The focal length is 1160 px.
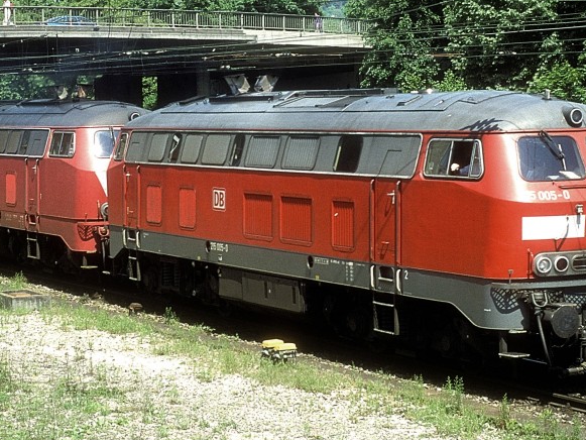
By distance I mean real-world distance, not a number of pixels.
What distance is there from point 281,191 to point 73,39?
42.5 meters

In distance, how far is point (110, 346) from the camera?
18.3 m

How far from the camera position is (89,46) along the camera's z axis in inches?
2355

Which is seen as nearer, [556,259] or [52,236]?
[556,259]

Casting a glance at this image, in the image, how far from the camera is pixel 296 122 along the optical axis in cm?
1791

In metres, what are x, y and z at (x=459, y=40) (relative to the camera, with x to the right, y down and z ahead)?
(7.80, -8.42, 54.60)

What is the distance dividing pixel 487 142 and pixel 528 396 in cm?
330

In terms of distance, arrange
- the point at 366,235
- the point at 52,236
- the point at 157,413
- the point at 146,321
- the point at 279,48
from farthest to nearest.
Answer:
the point at 279,48
the point at 52,236
the point at 146,321
the point at 366,235
the point at 157,413

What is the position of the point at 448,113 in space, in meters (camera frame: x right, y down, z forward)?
(2.06, -1.42, 15.51)

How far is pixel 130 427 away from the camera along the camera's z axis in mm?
13222

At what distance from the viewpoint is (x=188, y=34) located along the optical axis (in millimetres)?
61462

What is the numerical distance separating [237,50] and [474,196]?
5238 cm

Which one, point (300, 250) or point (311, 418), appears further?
point (300, 250)

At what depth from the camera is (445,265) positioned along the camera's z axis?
15.1m

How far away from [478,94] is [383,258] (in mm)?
2625

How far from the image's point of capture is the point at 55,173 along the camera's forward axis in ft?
79.4

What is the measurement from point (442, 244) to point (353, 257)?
185cm

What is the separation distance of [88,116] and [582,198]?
12.6m

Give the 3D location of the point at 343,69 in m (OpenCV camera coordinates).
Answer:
(3.23, -9.69, 74.27)

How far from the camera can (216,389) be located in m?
15.4

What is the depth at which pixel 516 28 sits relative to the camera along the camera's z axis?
51754 millimetres

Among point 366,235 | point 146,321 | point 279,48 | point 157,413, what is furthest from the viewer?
point 279,48
